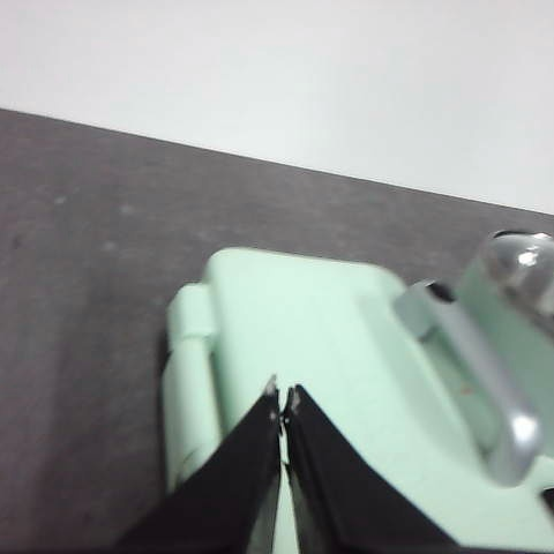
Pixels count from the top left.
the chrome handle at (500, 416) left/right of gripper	right
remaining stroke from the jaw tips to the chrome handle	13.5 centimetres
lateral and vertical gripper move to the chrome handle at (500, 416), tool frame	11.5 centimetres to the right and 9.9 centimetres down
